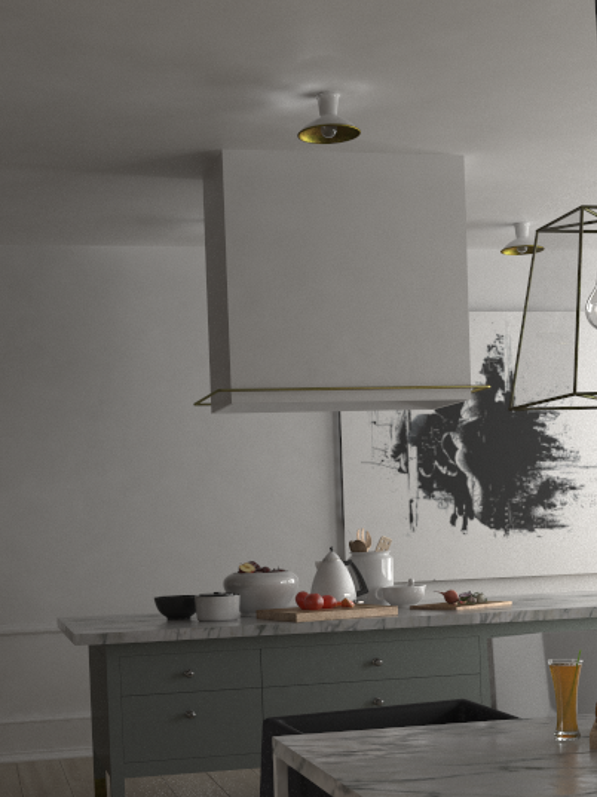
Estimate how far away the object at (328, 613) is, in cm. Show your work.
Opposite edges: (256, 616), (397, 610)
True size ≈ 49.1 cm
Size in pixels = √((397 - 256)² + (616 - 610)²) = 141 px
Focal length ≈ 1320 px
Depth = focal length · true size / size in pixels = 1320 · 49.1 / 141 = 459.7 cm
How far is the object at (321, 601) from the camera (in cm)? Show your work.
Opposite edges: (295, 599), (353, 606)
True size ≈ 20.3 cm
Size in pixels = √((353 - 295)² + (606 - 599)²) = 58 px
Depth = focal length · true size / size in pixels = 1320 · 20.3 / 58 = 462.0 cm
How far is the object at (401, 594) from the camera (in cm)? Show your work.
Opposite edges: (378, 597), (424, 584)
True size ≈ 17.7 cm
Size in pixels = √((424 - 378)² + (597 - 584)²) = 48 px
Depth = focal length · true size / size in pixels = 1320 · 17.7 / 48 = 486.8 cm
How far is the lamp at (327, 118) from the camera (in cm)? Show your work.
Opposite edges: (298, 133), (359, 133)
True size ≈ 19.2 cm
Size in pixels = 359 - 298 = 61 px
Depth = focal length · true size / size in pixels = 1320 · 19.2 / 61 = 415.5 cm
